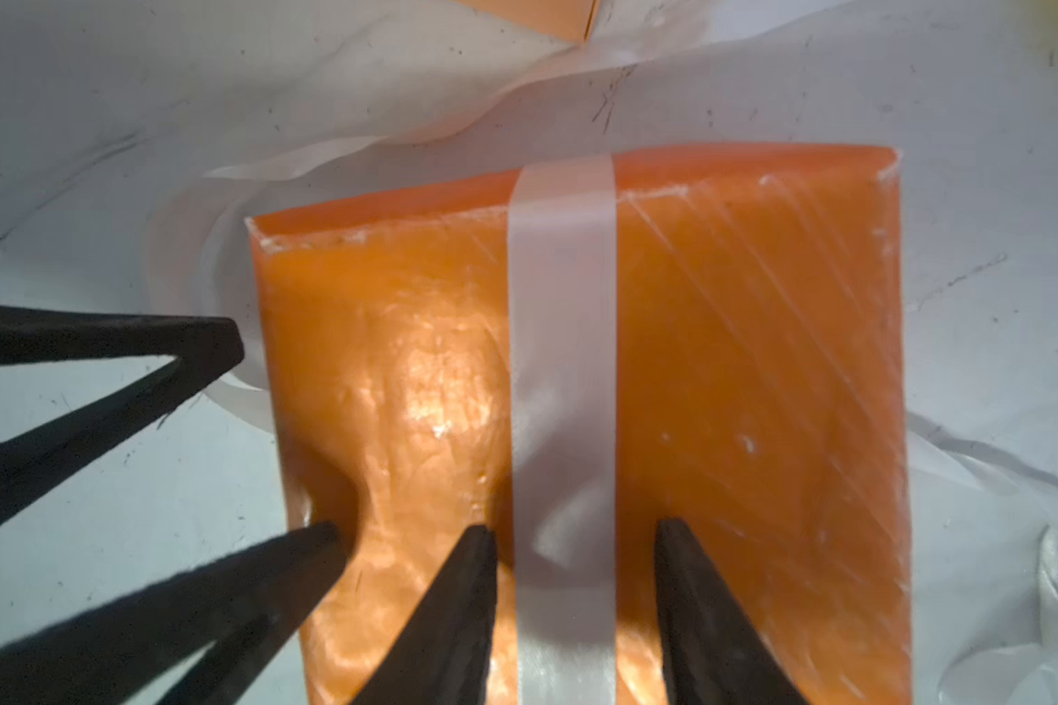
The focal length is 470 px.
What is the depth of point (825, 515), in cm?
9.1
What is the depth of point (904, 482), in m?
0.091
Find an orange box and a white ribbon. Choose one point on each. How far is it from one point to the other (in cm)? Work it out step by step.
Orange box: at (759, 231), depth ≈ 8.7 cm
White ribbon: at (561, 208), depth ≈ 8.9 cm
Difference across the image ≈ 3.7 cm
Depth difference = 8.9 - 8.7 = 0.2 cm
Distance = √(difference across the image² + depth difference²) = √(3.7² + 0.2²) = 3.7 cm
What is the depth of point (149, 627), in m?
0.070
